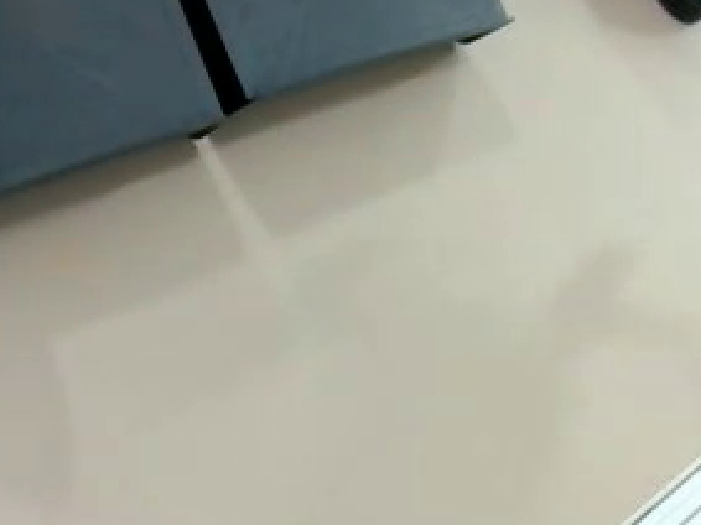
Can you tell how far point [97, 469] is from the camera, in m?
around 0.451 meters
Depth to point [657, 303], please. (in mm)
around 644 millimeters
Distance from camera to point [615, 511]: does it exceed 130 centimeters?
no
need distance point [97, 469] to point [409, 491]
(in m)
around 0.182 meters
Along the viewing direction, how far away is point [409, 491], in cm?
around 51.5 centimeters
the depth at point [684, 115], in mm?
around 738 millimeters
